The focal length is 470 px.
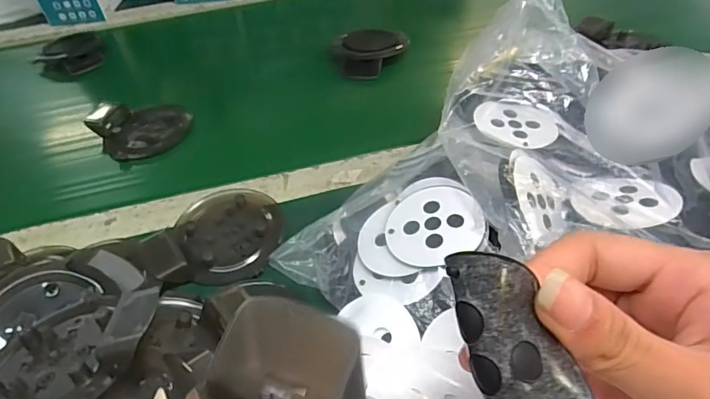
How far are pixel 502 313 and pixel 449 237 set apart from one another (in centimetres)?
16.0

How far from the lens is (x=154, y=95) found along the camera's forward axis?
775 mm

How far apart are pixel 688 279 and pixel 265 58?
0.76m

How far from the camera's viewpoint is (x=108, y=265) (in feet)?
1.04

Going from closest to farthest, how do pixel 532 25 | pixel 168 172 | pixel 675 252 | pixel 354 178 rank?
pixel 675 252 < pixel 532 25 < pixel 354 178 < pixel 168 172

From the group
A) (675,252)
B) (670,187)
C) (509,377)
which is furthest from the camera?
(670,187)

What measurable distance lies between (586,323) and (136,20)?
745 millimetres

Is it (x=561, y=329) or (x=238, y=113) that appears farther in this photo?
(x=238, y=113)

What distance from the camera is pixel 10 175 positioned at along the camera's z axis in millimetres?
784

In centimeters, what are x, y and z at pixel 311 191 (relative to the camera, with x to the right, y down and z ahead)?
(-3.7, -0.6, 40.3)

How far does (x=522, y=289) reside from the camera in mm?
129

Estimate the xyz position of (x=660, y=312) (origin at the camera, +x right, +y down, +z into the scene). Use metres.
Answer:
(0.097, 0.036, 0.150)

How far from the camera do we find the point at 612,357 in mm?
132

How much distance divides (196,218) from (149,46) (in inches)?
18.73

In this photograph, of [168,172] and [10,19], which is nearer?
[10,19]

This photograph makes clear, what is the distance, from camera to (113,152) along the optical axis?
46.5 cm

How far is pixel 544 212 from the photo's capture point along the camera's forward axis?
295 millimetres

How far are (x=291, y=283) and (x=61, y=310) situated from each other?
141mm

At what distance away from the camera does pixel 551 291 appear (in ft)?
0.41

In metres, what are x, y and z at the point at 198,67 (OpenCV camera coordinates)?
(-0.260, -0.220, 0.788)

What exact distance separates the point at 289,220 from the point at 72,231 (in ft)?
0.60

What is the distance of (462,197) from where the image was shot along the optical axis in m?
0.30

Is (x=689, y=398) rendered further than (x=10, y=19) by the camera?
No
